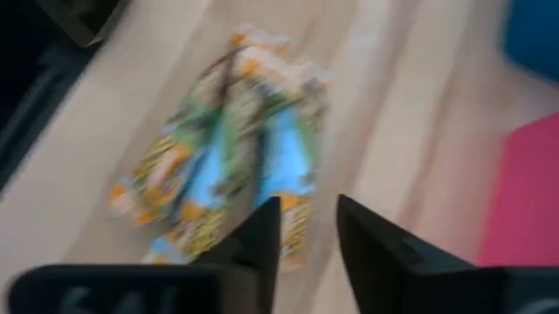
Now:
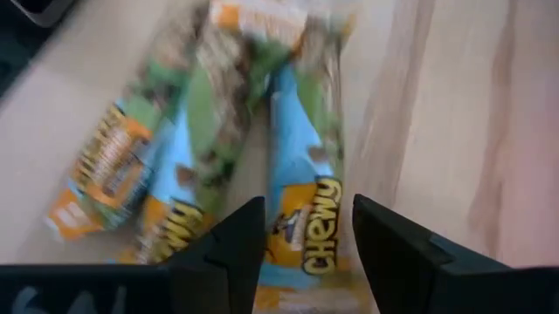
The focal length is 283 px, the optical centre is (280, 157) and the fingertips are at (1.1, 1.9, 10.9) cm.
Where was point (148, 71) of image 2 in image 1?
[190, 108]
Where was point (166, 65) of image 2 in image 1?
[203, 106]
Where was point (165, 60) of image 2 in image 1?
[203, 101]
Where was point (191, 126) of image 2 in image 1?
[221, 155]
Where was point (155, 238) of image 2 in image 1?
[192, 228]
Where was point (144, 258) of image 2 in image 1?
[183, 239]
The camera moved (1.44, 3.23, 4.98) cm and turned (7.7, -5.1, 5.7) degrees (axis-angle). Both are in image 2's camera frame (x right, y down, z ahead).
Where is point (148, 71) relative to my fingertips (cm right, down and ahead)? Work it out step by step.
Same point in image 1: (190, 108)
Lens distortion: small
Without the rotation = (190, 108) rotated by (-7.7, 5.1, -5.7) degrees = (216, 155)
Shift in y = 155 − 71 = 84 px
Pixels from centre = 155 − 157 = -2 px
Depth = (focal length × move down − pixels from centre × move ahead) / shift = (283 × 3.23 − (-2) × 4.98) / 84 = (914.09 − (-9.96)) / 84 = 924.05 / 84 = 11.0 cm
Right of the camera = (x − centre x) × depth / focal length = (148 − 280) × 11.0 / 283 = -5.1 cm
Down from the camera = (y − centre y) × depth / focal length = (71 − 157) × 11.0 / 283 = -3.3 cm
Offset = (right, down, depth) − fingertips = (-5.1, -3.3, 11.0) − (1.1, 1.9, 10.9) = (-6.2, -5.2, 0.1) cm
Would the fingertips close on that exact spot? no
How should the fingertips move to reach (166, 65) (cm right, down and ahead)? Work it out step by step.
Same point in image 1: (203, 106)
Lens distortion: small
Without the rotation = (203, 106) rotated by (-7.7, 5.1, -5.7) degrees = (228, 152)
Shift in y = 152 − 65 = 87 px
Pixels from centre = 152 − 157 = -5 px
Depth = (focal length × move down − pixels from centre × move ahead) / shift = (283 × 3.23 − (-5) × 4.98) / 87 = (914.09 − (-24.9)) / 87 = 938.99 / 87 = 10.8 cm
Right of the camera = (x − centre x) × depth / focal length = (166 − 280) × 10.8 / 283 = -4.4 cm
Down from the camera = (y − centre y) × depth / focal length = (65 − 157) × 10.8 / 283 = -3.5 cm
Offset = (right, down, depth) − fingertips = (-4.4, -3.5, 10.8) − (1.1, 1.9, 10.9) = (-5.5, -5.4, -0.1) cm
Would the fingertips close on that exact spot? no
